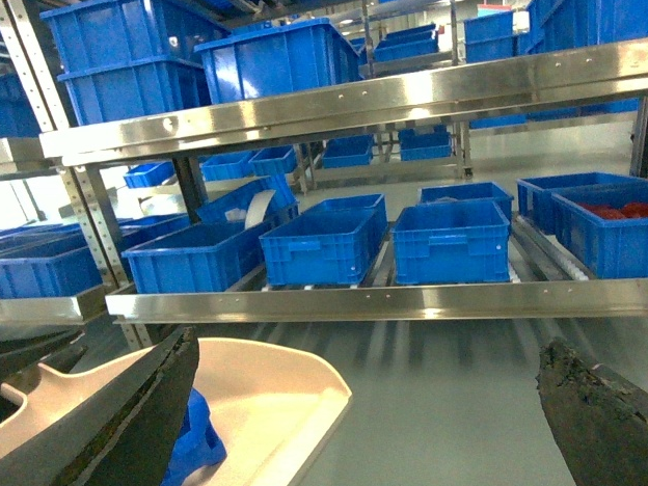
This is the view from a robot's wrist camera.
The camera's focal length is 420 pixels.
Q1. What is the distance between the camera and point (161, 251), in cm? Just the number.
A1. 132.7

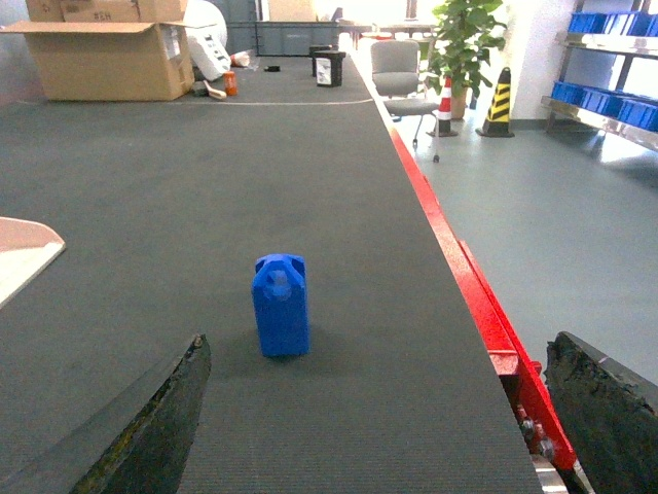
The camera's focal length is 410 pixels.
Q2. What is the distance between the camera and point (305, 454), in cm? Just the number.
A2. 30.8

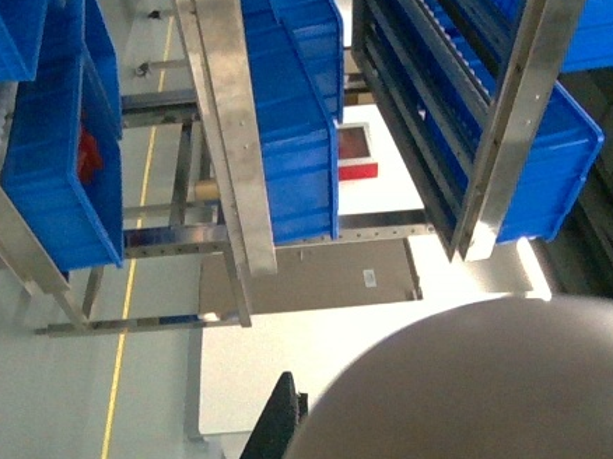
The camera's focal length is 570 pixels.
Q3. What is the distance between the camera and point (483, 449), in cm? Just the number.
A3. 6.5

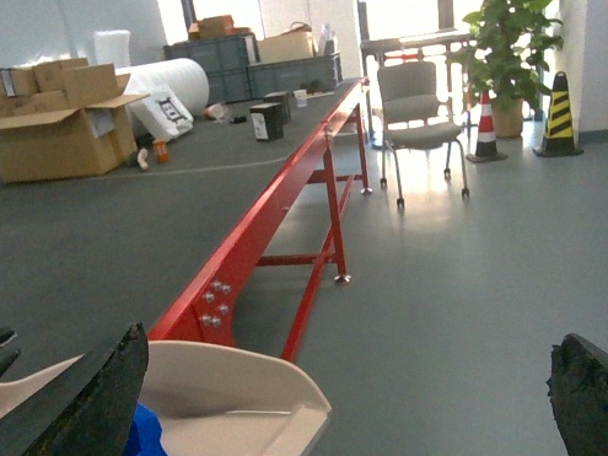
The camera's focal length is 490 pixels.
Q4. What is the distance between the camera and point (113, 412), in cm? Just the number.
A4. 8.1

